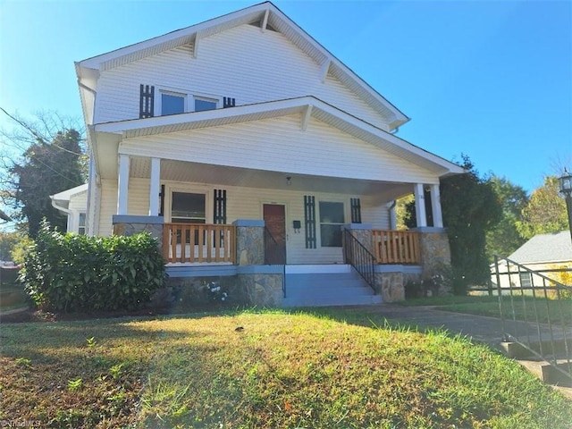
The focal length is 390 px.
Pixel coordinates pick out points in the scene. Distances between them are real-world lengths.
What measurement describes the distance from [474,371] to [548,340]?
6.22 feet

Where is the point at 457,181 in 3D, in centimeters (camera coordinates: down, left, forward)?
(-99, -521, 1178)

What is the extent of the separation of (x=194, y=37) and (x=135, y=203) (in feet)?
16.9

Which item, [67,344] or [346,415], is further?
[67,344]

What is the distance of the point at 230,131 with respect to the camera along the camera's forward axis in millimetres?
9320

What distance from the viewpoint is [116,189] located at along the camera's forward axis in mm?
11469

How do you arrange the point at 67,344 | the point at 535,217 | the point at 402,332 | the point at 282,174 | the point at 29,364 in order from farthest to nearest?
the point at 535,217 → the point at 282,174 → the point at 402,332 → the point at 67,344 → the point at 29,364

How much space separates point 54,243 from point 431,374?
6.24 m

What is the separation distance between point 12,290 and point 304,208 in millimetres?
9522

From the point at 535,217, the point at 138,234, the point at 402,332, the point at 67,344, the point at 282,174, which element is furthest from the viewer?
the point at 535,217

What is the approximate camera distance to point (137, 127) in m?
8.11

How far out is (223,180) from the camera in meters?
11.2

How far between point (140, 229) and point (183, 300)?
1.73 metres

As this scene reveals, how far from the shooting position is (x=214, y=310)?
716 cm

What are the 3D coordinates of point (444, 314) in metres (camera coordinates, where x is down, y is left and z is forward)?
(1.73, -2.76, 6.73)

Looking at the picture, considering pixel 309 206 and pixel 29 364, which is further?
pixel 309 206

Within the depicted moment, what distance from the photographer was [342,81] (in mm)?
13664

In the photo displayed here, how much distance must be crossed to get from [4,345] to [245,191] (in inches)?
349

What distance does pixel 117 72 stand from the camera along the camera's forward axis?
10727 millimetres

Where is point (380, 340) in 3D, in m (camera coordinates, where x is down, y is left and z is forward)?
(1.25, -0.93, 3.83)

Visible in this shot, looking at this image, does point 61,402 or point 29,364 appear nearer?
point 61,402

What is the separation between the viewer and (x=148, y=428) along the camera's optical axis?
2.33m

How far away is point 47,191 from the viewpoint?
948 inches
